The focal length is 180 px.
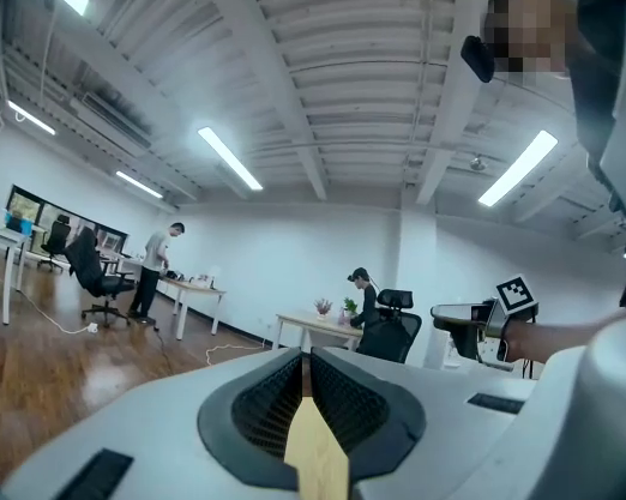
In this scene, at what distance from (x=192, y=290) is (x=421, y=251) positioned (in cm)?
327.9

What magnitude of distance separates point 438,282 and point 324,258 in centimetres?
182.1

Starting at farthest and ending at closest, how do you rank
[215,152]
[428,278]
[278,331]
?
[215,152] > [428,278] > [278,331]

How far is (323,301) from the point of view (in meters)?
2.09

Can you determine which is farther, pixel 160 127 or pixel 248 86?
pixel 160 127

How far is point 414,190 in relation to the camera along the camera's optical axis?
106.44 inches

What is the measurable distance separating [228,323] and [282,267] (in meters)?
1.54

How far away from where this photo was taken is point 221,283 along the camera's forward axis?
134.14 inches

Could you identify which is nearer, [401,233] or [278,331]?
[278,331]

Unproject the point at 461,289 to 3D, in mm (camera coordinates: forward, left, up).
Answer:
(2280, -2242, -596)

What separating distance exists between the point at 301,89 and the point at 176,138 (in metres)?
2.40

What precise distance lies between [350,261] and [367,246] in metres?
0.37

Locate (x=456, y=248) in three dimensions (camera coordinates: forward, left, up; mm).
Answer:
(2435, -2253, 22)

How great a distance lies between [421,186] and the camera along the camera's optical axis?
2.32 m

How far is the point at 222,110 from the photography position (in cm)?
185.7

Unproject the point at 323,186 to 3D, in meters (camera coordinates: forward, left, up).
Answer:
(2.831, -0.165, 1.026)

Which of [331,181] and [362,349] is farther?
[331,181]

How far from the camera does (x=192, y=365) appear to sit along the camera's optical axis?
1.52 m

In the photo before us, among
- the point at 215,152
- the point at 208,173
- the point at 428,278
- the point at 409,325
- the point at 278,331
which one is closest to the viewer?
the point at 409,325

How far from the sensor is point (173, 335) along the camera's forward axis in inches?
80.30

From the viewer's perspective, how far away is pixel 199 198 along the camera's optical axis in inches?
166.47

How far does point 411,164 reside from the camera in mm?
2266

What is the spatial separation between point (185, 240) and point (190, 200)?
1.16 metres
